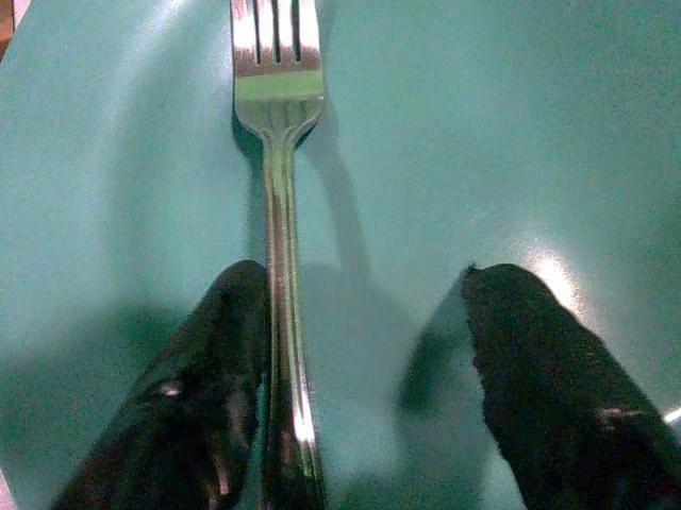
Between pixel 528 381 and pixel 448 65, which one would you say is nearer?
pixel 528 381

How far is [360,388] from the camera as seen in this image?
9.7 centimetres

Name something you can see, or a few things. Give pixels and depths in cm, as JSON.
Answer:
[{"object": "fork", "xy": [280, 223], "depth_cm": 10.0}]

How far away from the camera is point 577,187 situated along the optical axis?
106 mm

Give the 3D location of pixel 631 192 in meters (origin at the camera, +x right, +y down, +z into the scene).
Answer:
(0.069, -0.014, 0.103)

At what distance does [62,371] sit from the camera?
9.2cm

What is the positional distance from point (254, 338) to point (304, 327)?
0.013 metres

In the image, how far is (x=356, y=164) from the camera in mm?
111

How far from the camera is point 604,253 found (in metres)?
0.103

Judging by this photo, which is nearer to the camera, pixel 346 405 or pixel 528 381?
pixel 528 381

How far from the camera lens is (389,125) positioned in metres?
0.112

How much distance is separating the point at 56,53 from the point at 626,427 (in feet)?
0.447

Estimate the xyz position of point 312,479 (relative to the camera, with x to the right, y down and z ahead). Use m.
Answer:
(-0.006, 0.049, 0.091)

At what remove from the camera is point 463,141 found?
0.111m

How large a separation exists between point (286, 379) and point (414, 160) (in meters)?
0.062

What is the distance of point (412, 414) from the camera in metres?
0.096

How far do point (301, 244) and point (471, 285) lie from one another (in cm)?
4.1

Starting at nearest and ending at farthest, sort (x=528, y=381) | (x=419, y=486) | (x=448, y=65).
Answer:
(x=528, y=381) < (x=419, y=486) < (x=448, y=65)
